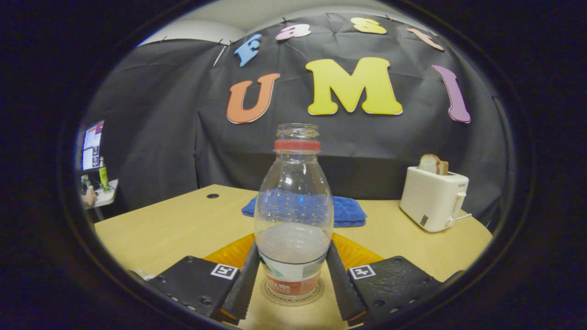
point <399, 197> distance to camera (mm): 428
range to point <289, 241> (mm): 90
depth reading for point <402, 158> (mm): 382
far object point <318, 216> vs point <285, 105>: point <285, 105>
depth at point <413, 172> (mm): 314
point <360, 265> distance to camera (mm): 75
